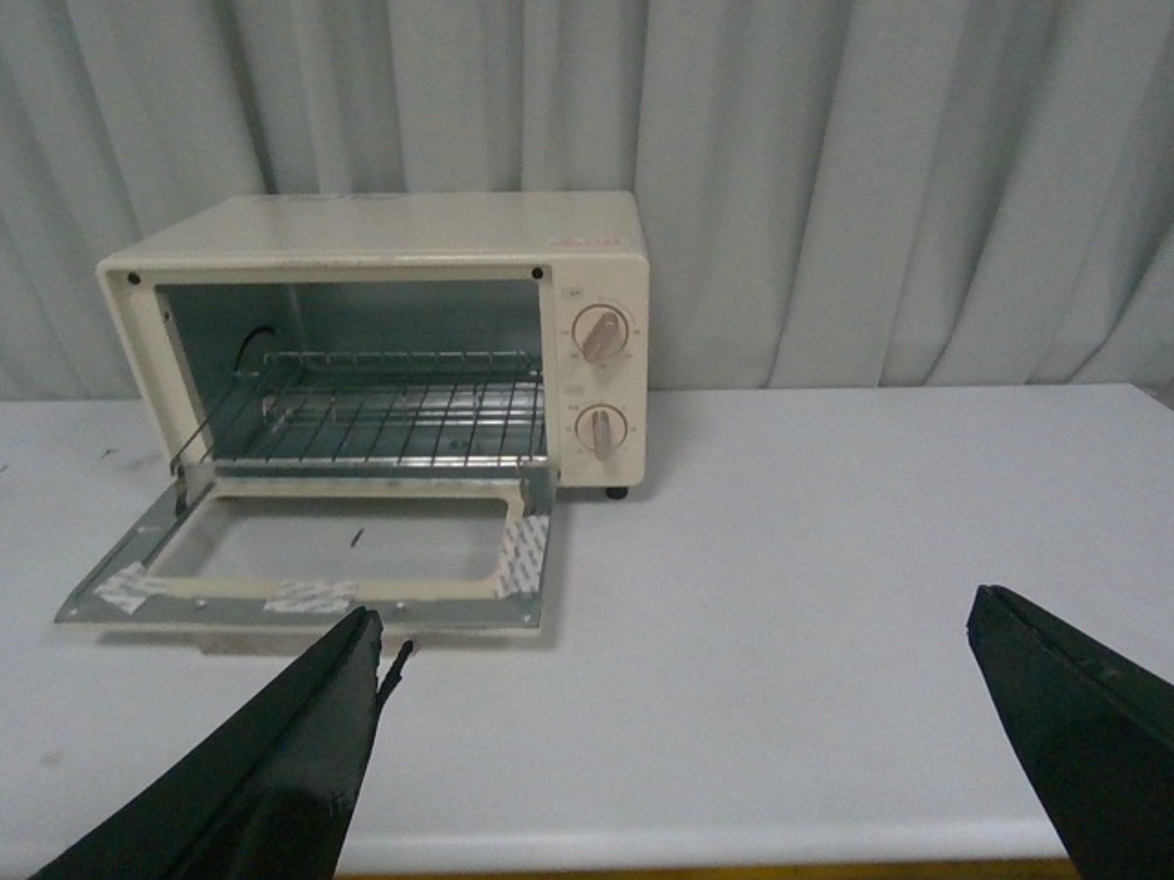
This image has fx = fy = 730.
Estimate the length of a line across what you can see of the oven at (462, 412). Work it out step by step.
Physical size: about 34.4 cm
Opposite edges: (152, 417), (645, 410)
Size in the image = sqrt((645 - 152)^2 + (417 - 410)^2) = 493 px
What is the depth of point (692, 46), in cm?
54.8
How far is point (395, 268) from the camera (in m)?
0.460
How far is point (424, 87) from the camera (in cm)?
56.2
